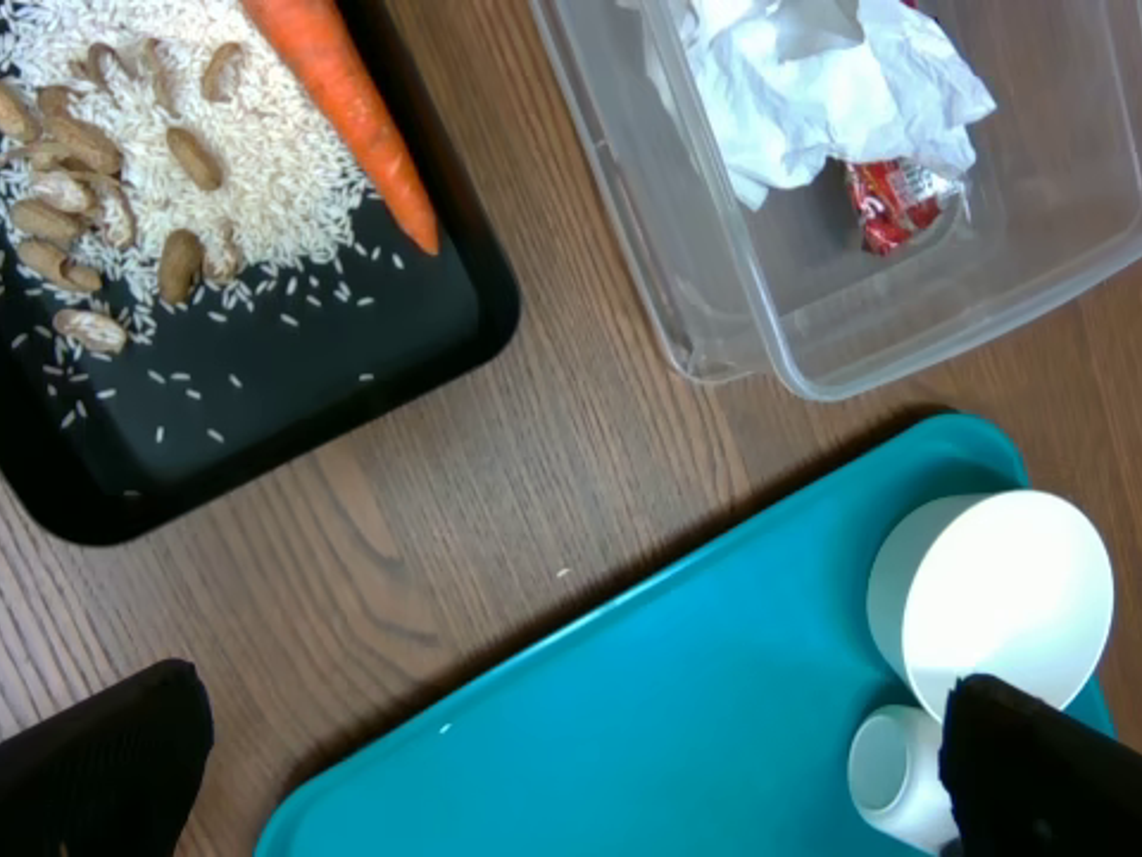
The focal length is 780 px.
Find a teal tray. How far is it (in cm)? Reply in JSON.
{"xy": [648, 741], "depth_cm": 37.4}
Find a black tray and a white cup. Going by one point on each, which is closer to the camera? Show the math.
Black tray: pixel (334, 370), depth: about 31.7 cm
White cup: pixel (990, 586), depth: about 39.1 cm
Compare the depths: 31.7 < 39.1
Closer to the camera: black tray
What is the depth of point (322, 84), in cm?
27.9
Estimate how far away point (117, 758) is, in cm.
7.7
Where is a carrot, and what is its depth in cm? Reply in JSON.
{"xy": [334, 63], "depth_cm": 27.6}
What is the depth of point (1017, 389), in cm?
40.9
